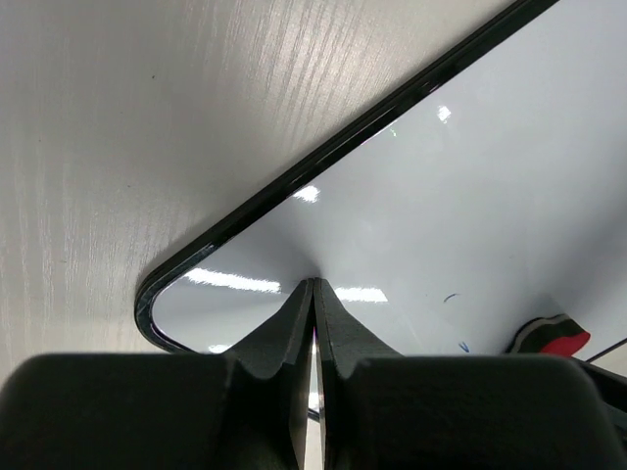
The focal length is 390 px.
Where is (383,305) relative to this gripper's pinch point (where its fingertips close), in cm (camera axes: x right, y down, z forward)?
(3.4, 1.3, 3.2)

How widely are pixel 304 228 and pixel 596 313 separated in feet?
0.740

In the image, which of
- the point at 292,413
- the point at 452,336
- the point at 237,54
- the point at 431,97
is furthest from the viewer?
the point at 452,336

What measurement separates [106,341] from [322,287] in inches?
3.51

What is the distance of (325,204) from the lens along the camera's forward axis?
13.7cm

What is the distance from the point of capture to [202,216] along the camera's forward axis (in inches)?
5.01

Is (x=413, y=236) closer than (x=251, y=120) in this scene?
No

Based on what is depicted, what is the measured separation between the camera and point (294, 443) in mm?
64

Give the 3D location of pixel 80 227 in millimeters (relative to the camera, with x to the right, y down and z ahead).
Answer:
(-73, -4, 118)

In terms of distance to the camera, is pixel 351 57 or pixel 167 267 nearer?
pixel 351 57

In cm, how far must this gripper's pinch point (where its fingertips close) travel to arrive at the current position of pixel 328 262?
1.2

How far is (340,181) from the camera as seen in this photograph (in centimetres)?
13.3

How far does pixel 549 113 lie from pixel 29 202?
174mm

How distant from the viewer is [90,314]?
0.458ft

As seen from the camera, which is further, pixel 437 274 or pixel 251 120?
pixel 437 274

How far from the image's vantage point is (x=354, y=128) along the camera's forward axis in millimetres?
122

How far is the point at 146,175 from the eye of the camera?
114mm

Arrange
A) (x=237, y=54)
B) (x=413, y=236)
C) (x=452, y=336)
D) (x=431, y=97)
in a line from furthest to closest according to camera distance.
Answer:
1. (x=452, y=336)
2. (x=413, y=236)
3. (x=431, y=97)
4. (x=237, y=54)

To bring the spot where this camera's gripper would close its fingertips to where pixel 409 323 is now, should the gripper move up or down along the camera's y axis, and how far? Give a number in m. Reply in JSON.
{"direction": "down", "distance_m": 0.025}

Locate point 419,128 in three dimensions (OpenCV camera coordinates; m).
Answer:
(0.035, -0.038, 0.129)

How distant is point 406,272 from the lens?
0.172 m

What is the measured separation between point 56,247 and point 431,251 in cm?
14.0

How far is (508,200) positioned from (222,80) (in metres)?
0.124

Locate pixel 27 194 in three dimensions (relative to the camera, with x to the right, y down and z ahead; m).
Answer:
(-0.081, -0.013, 0.107)

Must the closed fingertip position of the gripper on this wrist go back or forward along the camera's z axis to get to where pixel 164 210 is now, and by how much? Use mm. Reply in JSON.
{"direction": "back", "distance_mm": 28}

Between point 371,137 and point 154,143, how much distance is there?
67mm

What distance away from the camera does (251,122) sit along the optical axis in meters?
0.113
